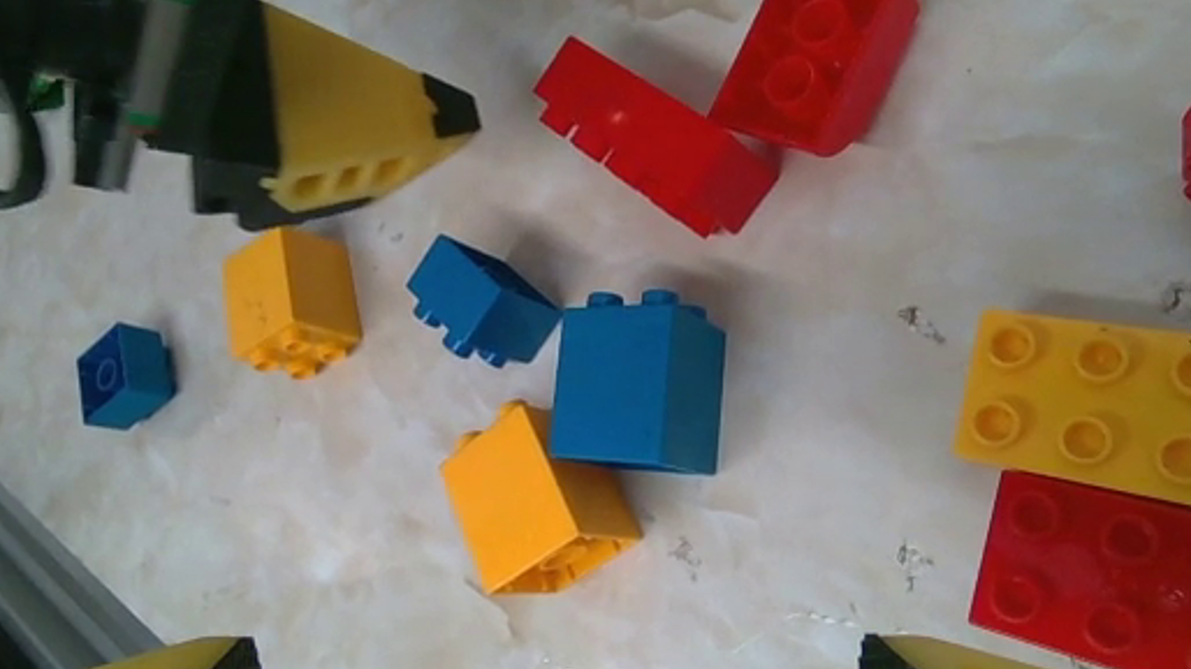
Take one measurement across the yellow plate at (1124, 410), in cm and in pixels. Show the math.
Actual size: about 3.1 cm
Edge pixels: (1125, 491), (1143, 328)
Size in pixels = sqrt((1143 - 1125)^2 + (491 - 328)^2) = 164 px
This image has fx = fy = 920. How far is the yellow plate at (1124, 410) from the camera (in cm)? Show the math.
Depth = focal length * actual size / size in pixels = 920 * 3.1 / 164 = 17.4 cm
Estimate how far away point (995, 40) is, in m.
0.22
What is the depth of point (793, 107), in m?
0.22
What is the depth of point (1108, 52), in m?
0.20
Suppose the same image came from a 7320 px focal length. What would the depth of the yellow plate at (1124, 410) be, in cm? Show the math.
Depth = focal length * actual size / size in pixels = 7320 * 3.1 / 164 = 138.4 cm
